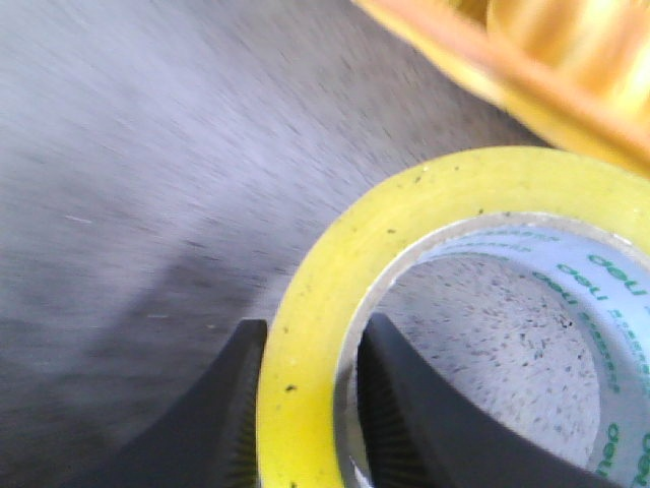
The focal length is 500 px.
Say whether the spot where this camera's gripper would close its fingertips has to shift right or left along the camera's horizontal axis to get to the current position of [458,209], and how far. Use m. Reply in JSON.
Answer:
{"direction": "right", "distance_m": 0.028}

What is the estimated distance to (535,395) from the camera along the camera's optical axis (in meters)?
0.196

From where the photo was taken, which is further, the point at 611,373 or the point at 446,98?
the point at 446,98

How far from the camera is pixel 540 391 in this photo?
19.6 centimetres

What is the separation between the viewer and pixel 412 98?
0.756 feet

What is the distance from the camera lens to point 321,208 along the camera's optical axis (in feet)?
0.734

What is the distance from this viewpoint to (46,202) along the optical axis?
23.7cm

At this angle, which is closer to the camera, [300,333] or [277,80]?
[300,333]

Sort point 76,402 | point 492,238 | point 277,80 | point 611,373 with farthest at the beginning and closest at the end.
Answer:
1. point 277,80
2. point 76,402
3. point 611,373
4. point 492,238

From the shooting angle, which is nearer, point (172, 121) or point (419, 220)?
point (419, 220)

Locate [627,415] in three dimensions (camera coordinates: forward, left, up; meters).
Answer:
(0.135, -0.081, -0.051)

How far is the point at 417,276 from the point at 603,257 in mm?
104

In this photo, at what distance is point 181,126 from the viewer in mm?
239

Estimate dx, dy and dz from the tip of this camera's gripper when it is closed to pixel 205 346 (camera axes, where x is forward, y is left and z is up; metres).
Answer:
(0.098, 0.051, -0.019)

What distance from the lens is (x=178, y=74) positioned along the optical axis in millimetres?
245

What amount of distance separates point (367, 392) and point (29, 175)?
0.210m

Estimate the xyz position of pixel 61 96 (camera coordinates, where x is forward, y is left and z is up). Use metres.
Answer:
(0.249, 0.129, 0.063)

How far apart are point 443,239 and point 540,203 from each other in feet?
0.070

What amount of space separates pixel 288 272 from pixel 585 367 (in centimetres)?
12.3

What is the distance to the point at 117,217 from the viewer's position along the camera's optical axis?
23.2cm

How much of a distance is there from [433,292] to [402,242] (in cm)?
11.4

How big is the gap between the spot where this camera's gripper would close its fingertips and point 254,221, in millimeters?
118

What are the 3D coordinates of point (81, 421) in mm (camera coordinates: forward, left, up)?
(211, 101, -82)

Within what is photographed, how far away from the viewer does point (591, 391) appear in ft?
0.657

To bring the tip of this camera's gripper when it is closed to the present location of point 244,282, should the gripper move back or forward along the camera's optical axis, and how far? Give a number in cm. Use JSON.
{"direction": "forward", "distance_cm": 10.3}

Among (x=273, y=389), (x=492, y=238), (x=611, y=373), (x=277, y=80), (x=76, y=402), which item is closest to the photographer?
(x=273, y=389)

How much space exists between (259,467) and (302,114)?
171 millimetres
